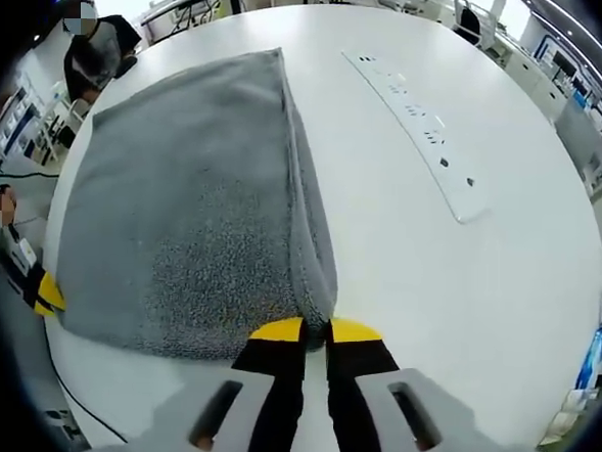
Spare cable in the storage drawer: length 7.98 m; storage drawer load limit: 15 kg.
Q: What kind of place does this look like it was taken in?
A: It looks like an indoor office or lab workspace with desks and equipment in the background.
Q: Distance, the towel seen at 187,219 to point 463,95?
A: 385 mm
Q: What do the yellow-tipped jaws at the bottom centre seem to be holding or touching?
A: They are at the edge of a grey cloth and appear to be pinching it.
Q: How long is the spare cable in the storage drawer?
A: The spare cable in the storage drawer is 7.98 m long.
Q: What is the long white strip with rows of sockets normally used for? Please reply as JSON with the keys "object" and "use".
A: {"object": "power strip", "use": "plugging several electrical devices into one power source"}
Q: How far is the towel seen at 187,219 from where the picture was taken?
A: 142 mm
